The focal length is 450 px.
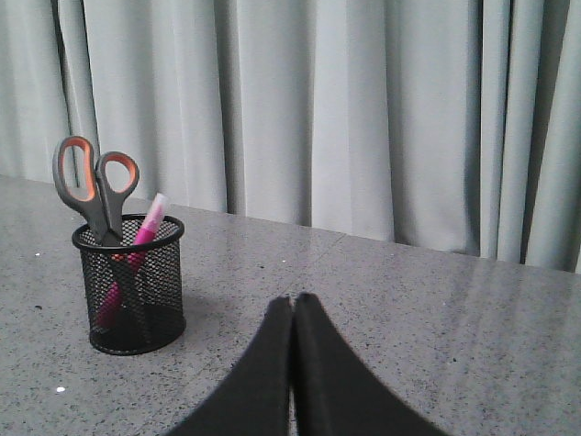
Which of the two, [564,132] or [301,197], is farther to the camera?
[301,197]

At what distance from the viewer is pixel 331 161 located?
2.172 feet

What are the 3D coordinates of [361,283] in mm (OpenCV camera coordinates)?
(82, 76, 523)

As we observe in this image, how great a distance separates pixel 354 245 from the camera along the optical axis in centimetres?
63.4

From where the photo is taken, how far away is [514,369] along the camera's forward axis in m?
0.373

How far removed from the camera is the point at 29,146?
923 millimetres

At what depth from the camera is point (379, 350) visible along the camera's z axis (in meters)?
0.396

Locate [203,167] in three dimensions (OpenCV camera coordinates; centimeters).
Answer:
(-14.7, -8.5, 75.5)

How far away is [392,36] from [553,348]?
428mm

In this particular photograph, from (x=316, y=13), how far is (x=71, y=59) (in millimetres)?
446

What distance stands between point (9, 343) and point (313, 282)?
0.974ft

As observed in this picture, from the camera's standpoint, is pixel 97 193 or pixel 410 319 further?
pixel 410 319

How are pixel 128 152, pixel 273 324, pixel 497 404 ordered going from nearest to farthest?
pixel 273 324
pixel 497 404
pixel 128 152

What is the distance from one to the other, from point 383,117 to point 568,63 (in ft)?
0.740

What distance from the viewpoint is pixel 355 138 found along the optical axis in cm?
62.5

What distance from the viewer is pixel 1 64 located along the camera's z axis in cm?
88.4

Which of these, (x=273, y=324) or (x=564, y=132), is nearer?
(x=273, y=324)

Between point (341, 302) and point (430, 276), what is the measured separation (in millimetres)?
135

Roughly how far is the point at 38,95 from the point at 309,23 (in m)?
0.547

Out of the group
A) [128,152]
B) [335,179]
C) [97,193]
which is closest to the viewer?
[97,193]

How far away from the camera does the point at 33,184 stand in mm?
879

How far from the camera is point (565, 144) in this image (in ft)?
1.827

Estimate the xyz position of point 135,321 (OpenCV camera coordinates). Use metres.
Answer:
(-0.129, 0.086, 0.380)
